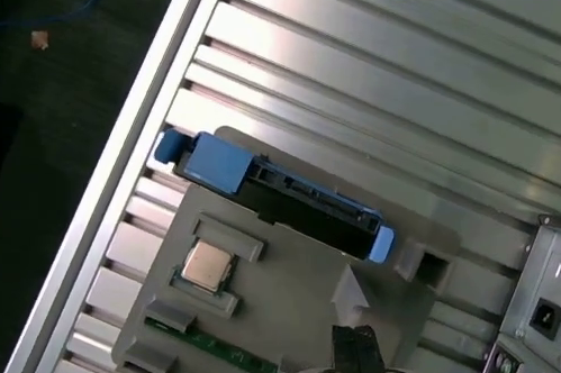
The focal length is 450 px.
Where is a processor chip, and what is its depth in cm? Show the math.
Pixel: (207, 265)
Opposite edges: (187, 257), (227, 276)
Apparent span = √((227 - 187)² + (276 - 257)²) = 44 px
True span ≈ 3.4 cm
Distance from the camera = focal length · true span / apparent span = 450 · 3.4 / 44 = 34.8 cm
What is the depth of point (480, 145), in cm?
36.8
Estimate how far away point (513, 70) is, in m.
0.373
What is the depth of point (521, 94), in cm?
37.1
